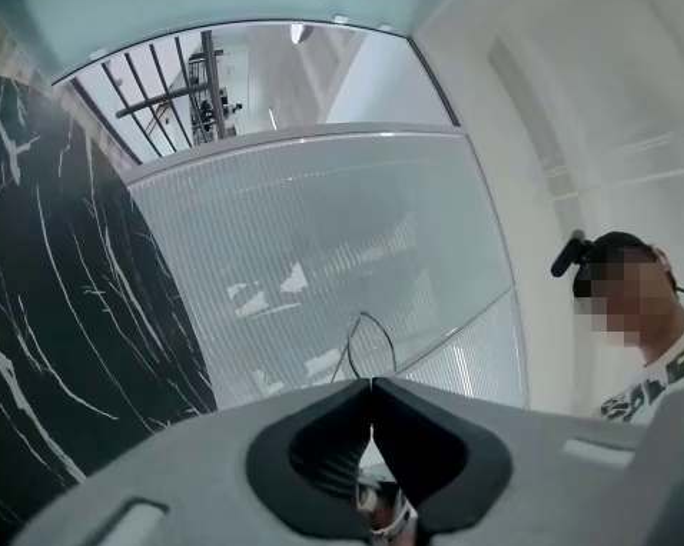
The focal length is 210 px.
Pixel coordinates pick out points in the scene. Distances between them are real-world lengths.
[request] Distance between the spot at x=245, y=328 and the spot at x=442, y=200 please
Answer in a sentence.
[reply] The estimated distance from the spot at x=442, y=200 to the spot at x=245, y=328 is 1.098m.
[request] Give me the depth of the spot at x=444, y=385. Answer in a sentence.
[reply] Along the camera's viewing axis, the spot at x=444, y=385 is 0.954m out.
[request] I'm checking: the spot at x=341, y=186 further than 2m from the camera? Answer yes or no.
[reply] No.
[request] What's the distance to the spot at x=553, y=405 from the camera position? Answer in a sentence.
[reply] Looking through the camera, the spot at x=553, y=405 is about 1.387m away.
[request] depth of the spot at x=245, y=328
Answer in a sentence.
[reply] Relative to the camera, the spot at x=245, y=328 sits at a depth of 0.707m.
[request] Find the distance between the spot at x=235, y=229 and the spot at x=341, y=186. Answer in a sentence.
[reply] The 3D distance between the spot at x=235, y=229 and the spot at x=341, y=186 comes to 0.446m.
